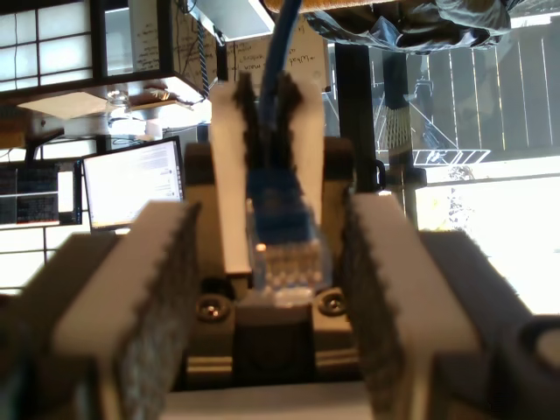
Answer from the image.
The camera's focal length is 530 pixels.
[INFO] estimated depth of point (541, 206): 3.20 meters
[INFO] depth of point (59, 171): 2.27 meters
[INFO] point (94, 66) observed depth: 2.42 meters
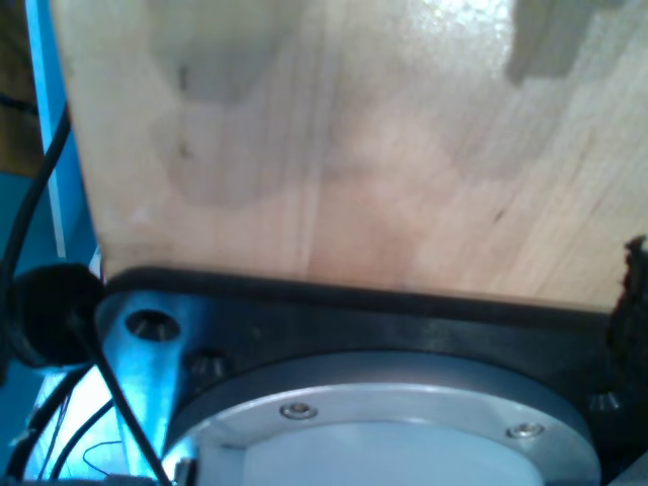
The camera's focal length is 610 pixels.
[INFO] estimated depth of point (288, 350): 0.14 meters
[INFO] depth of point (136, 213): 0.12 meters
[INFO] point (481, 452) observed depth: 0.14 meters
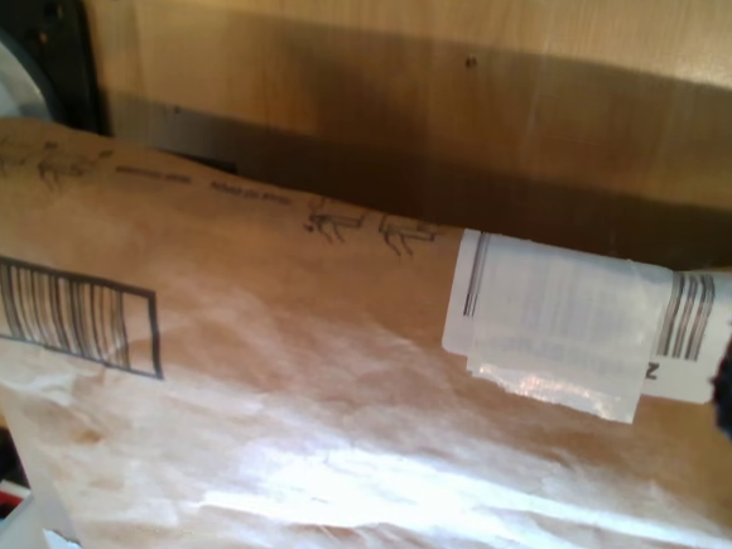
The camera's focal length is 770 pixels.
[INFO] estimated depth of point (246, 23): 0.31 meters
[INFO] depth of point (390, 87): 0.30 meters
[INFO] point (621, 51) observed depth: 0.26 meters
